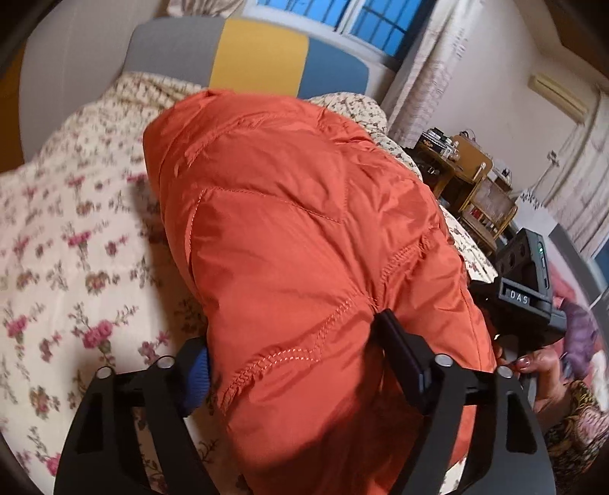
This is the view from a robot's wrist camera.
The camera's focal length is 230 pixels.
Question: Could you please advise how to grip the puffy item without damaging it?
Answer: Grip a fold of the soft fabric gently and lift slowly, so the stitching isn't pulled or torn.

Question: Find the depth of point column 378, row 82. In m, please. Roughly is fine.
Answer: 1.19 m

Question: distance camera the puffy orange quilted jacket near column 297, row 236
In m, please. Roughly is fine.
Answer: 0.11 m

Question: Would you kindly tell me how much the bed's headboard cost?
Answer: Sorry, I can't tell from the photo.

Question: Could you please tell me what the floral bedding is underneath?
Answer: The puffy orange-red item.

